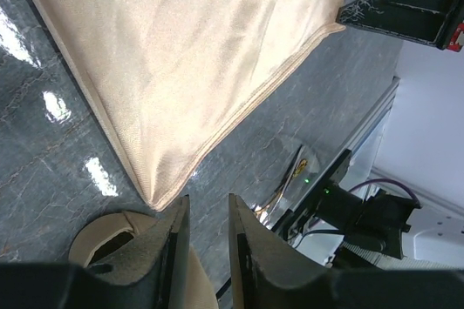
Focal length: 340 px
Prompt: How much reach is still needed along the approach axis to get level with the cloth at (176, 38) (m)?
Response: 0.090

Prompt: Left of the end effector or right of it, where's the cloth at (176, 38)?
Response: left

